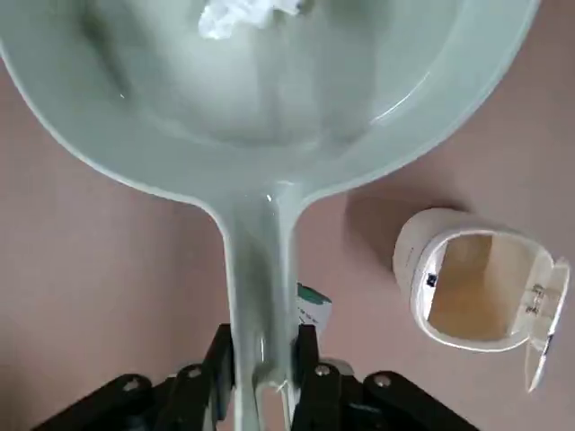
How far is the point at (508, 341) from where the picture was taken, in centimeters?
approx. 34.6 centimeters
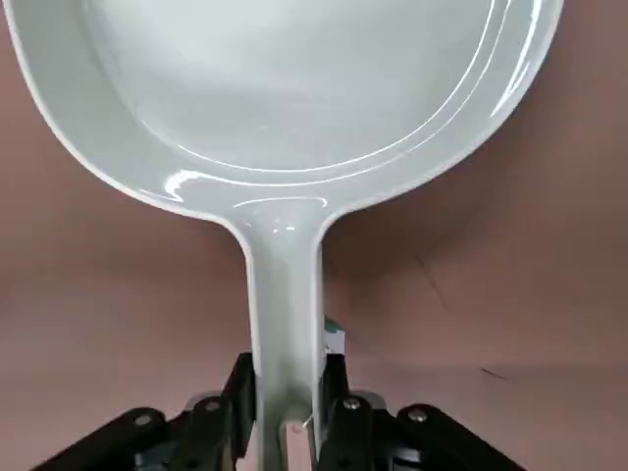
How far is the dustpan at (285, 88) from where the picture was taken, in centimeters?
approx. 19.8 centimeters
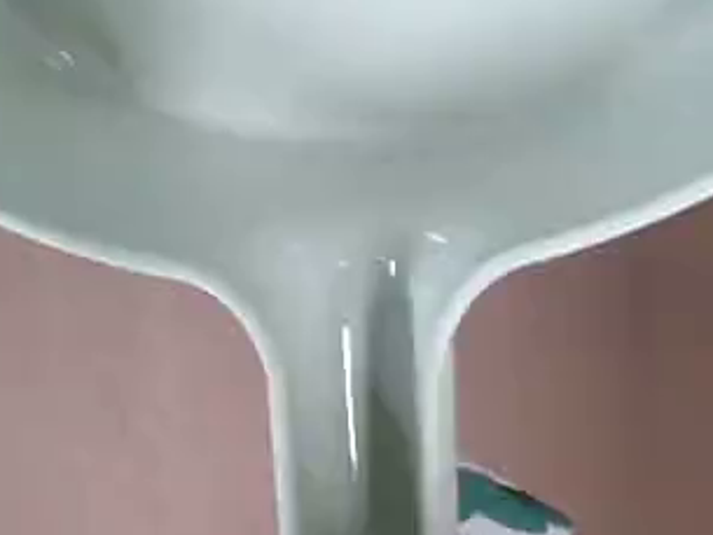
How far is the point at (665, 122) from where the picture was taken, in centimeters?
approx. 16.3 centimeters
